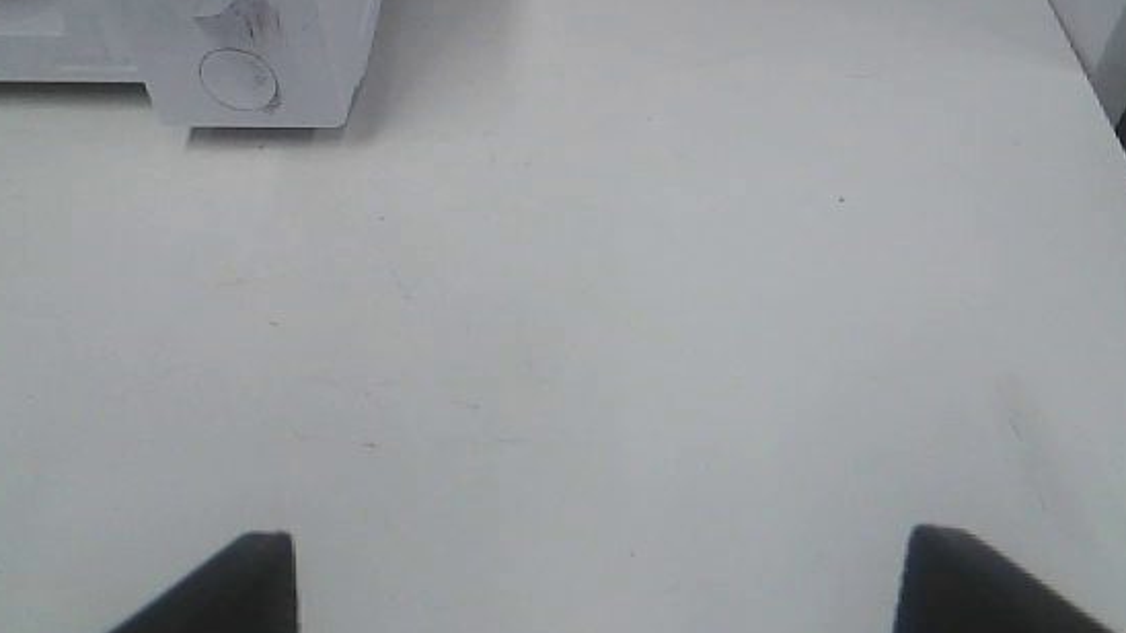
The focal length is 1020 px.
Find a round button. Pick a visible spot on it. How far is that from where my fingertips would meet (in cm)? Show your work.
Where the fingertips would meet: pixel (598, 601), depth ≈ 12.0 cm
Round button: pixel (239, 79), depth ≈ 49.2 cm
Forward = object depth - fingertip depth = 49.2 - 12.0 = 37.2 cm
Right of the fingertips ≈ -17.1 cm
Down from the fingertips ≈ -15.3 cm
Distance = √(forward² + right² + down²) = √(37.2² + (-17.1)² + (-15.3)²) = 43.7 cm
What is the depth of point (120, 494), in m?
0.397
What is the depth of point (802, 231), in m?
0.493
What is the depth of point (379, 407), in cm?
42.4
